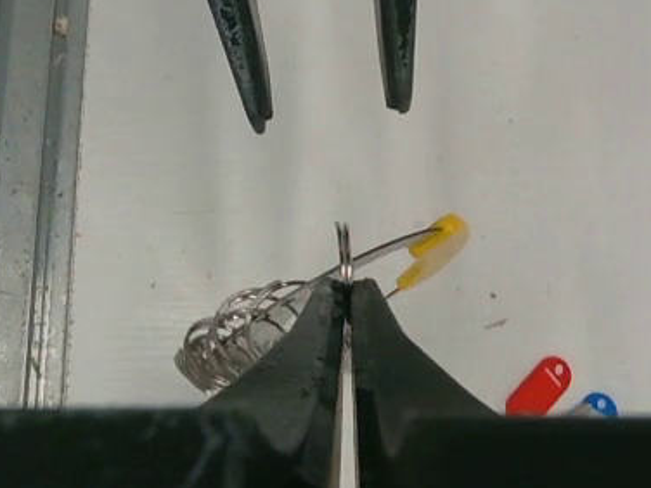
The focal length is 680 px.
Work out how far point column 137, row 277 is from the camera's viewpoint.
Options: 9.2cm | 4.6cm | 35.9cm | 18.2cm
35.9cm

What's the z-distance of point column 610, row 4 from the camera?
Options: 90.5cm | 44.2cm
44.2cm

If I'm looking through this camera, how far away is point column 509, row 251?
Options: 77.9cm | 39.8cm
39.8cm

